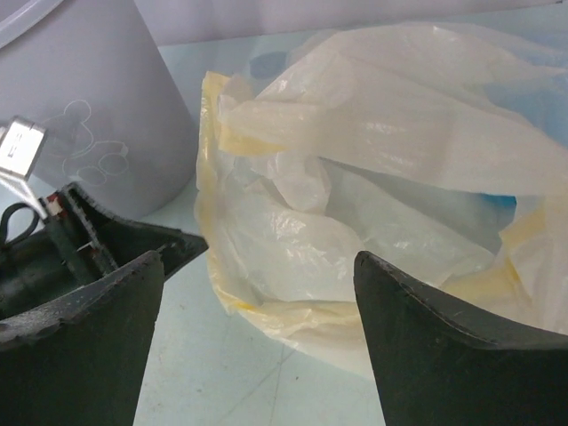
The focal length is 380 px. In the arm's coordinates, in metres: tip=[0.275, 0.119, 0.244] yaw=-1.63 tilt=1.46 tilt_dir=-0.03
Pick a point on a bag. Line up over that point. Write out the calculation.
Bag: pixel (372, 157)
Where the gripper would land: (341, 367)
Offset right in the image ≈ 0.053 m
Offset up in the image ≈ 0.086 m
Image right, in the arm's axes = (cos(yaw), sin(yaw)) = (cos(-1.63), sin(-1.63)) = (-0.059, -0.998)
Image up, in the arm's axes = (-sin(yaw), cos(yaw)) = (0.998, -0.059)
Move = offset right × image right + offset up × image up = 0.053 × (-0.059, -0.998) + 0.086 × (0.998, -0.059) = (0.083, -0.058) m
New position = tip + move = (0.275, 0.119) + (0.083, -0.058) = (0.358, 0.061) m
Length of the move = √(0.083² + (-0.058)²) = 0.101 m
Lined up already (within 0.02 m)? 0.101 ≥ 0.02, so no
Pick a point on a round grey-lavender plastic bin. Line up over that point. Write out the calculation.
Round grey-lavender plastic bin: pixel (52, 61)
Where the gripper would land: (341, 367)
Offset right in the image ≈ -0.176 m
Offset up in the image ≈ 0.206 m
Image right, in the arm's axes = (cos(yaw), sin(yaw)) = (cos(-1.63), sin(-1.63)) = (-0.059, -0.998)
Image up, in the arm's axes = (-sin(yaw), cos(yaw)) = (0.998, -0.059)
Move = offset right × image right + offset up × image up = -0.176 × (-0.059, -0.998) + 0.206 × (0.998, -0.059) = (0.216, 0.163) m
New position = tip + move = (0.275, 0.119) + (0.216, 0.163) = (0.491, 0.282) m
Length of the move = √(0.216² + 0.163²) = 0.271 m
Lined up already (within 0.02 m)? 0.271 ≥ 0.02, so no
